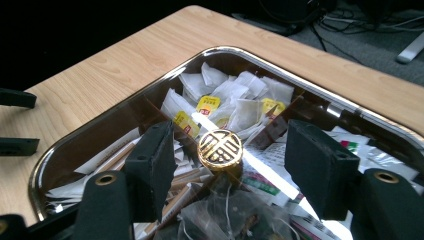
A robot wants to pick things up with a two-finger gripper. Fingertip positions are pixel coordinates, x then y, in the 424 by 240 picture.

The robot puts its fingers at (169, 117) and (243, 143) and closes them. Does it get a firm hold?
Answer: No

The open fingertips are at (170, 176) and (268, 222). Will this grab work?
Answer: No

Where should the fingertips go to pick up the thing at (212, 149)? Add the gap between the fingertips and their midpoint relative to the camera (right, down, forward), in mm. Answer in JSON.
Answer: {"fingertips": [[189, 169], [256, 158]], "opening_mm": 54, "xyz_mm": [9, 35, 172]}

